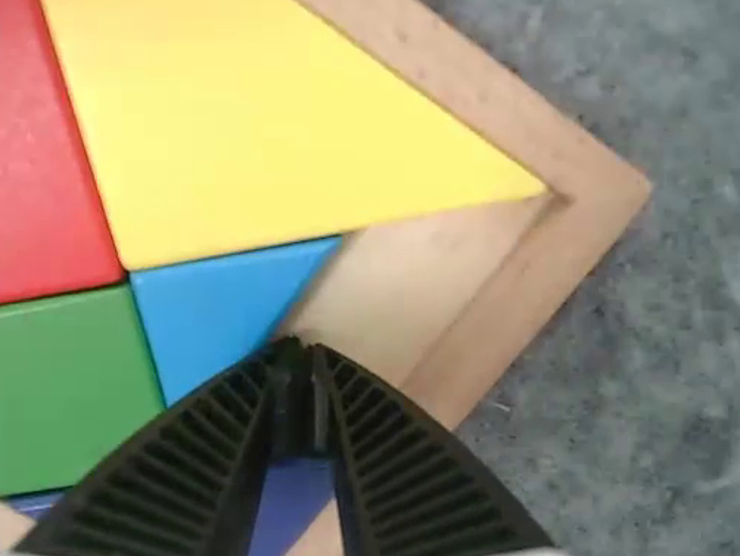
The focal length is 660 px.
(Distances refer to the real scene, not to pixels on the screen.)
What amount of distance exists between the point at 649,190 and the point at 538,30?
0.032 metres

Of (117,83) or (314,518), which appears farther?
(314,518)

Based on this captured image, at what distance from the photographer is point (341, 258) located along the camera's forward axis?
118mm

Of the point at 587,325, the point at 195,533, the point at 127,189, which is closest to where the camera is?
the point at 195,533

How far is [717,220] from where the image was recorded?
0.121 metres

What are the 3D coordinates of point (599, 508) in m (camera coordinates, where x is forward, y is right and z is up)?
(0.142, 0.047, -0.048)

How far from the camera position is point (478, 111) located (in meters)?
0.105

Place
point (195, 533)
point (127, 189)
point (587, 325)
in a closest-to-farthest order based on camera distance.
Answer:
1. point (195, 533)
2. point (127, 189)
3. point (587, 325)

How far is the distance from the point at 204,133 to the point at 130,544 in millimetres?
60

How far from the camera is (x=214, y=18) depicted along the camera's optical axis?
0.098 meters

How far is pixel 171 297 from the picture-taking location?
0.112m

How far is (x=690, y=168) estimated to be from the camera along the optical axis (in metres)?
0.117

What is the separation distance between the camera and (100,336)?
113 millimetres

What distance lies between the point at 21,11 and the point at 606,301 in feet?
0.358

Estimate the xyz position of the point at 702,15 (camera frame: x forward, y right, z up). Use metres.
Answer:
(0.109, 0.054, 0.043)

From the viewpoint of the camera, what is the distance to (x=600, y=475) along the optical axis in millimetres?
139

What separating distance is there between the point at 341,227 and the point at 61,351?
53 mm

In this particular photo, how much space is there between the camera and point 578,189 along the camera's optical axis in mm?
110

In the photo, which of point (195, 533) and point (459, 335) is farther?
point (459, 335)

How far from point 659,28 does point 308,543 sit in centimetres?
11.2

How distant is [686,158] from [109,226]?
3.89 inches

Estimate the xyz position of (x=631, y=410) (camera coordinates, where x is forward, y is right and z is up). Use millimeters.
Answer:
(134, 51, -26)

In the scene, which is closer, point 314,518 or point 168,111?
point 168,111
